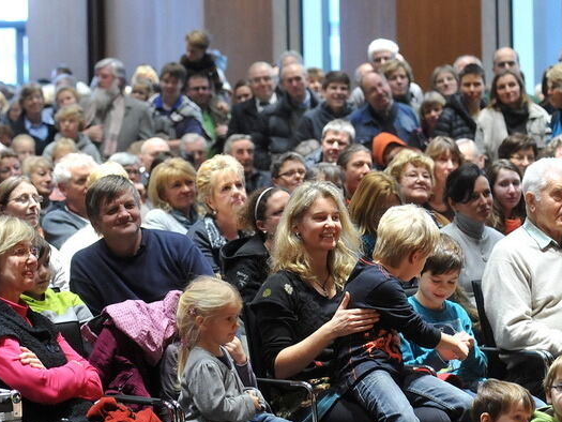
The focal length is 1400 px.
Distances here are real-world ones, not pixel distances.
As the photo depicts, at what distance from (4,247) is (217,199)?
6.16 ft

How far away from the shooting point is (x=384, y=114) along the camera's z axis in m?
8.67

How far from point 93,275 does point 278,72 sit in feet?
21.1

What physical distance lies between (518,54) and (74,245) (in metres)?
7.83

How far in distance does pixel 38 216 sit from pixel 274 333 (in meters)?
1.70

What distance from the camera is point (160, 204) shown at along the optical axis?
6.31 m

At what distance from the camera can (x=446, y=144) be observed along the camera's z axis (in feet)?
21.9

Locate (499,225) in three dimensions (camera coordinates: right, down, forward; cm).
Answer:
(97, 6, 616)

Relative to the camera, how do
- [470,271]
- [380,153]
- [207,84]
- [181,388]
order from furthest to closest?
[207,84] → [380,153] → [470,271] → [181,388]

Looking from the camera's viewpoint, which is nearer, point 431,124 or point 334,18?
point 431,124

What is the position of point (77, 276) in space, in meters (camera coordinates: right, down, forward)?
(-0.71, 0.23, 4.92)

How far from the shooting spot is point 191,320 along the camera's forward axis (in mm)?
4241

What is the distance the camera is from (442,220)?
20.0 ft

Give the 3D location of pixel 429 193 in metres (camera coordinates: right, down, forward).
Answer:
(0.67, -0.08, 6.29)

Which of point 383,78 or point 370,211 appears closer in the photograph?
point 370,211

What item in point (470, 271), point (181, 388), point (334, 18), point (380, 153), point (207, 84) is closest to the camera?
point (181, 388)

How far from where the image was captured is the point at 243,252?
5276 mm

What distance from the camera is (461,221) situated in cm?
568

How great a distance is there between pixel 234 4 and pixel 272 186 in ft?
30.7

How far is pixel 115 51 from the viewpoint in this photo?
1594cm

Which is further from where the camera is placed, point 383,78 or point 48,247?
point 383,78

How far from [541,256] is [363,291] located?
2.85 feet

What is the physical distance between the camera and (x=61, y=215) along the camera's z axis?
6.40 meters
